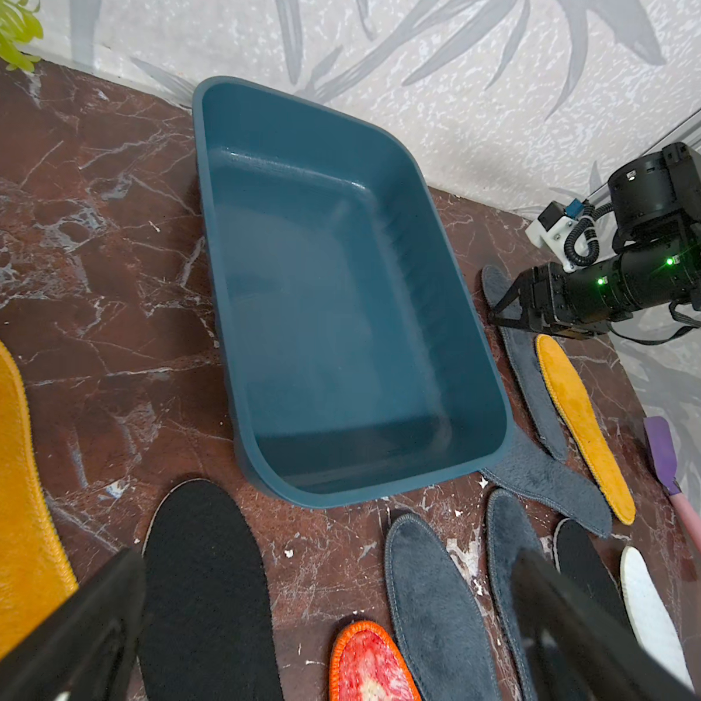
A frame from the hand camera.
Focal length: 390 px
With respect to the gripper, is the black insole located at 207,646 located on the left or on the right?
left
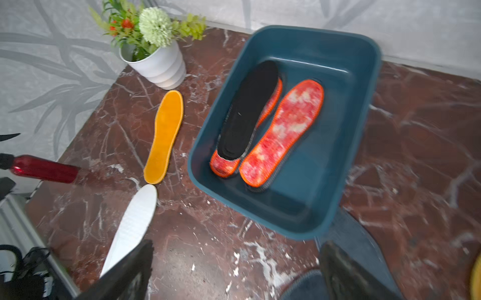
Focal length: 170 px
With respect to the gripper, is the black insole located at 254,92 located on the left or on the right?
right
